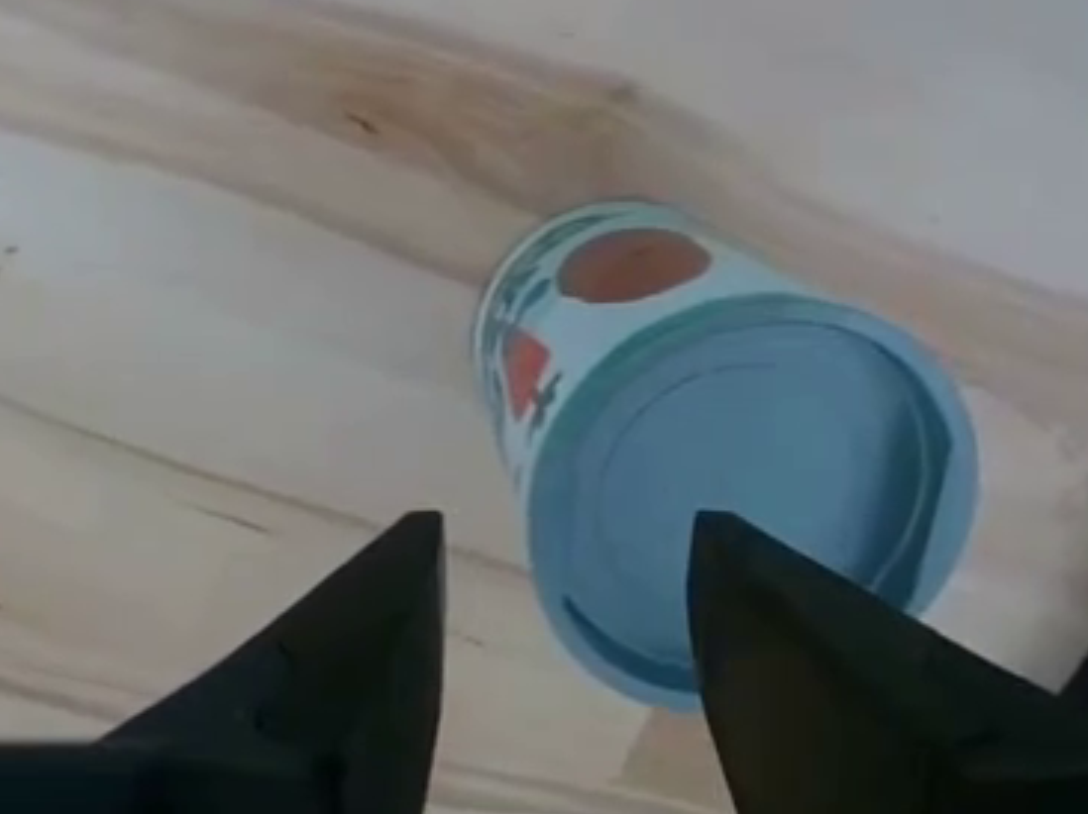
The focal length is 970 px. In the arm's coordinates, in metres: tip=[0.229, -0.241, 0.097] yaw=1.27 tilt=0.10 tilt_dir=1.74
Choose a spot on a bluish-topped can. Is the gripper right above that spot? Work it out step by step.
Bluish-topped can: pixel (694, 387)
Where the gripper would land: (547, 475)
Error right in the image: about 0.020 m
Error up in the image: about 0.012 m
Image right, in the arm's axes = (cos(yaw), sin(yaw)) = (cos(1.27), sin(1.27)) = (0.296, 0.955)
Image up, in the arm's axes = (-sin(yaw), cos(yaw)) = (-0.955, 0.296)
Move = error right * image right + error up * image up = 0.020 * (0.296, 0.955) + 0.012 * (-0.955, 0.296) = (-0.006, 0.023) m
New position = tip + move = (0.229, -0.241) + (-0.006, 0.023) = (0.223, -0.218) m
Distance to move = sqrt((-0.006)^2 + 0.023^2) = 0.024 m
Lined up (within 0.02 m)? 0.024 >= 0.02, so no
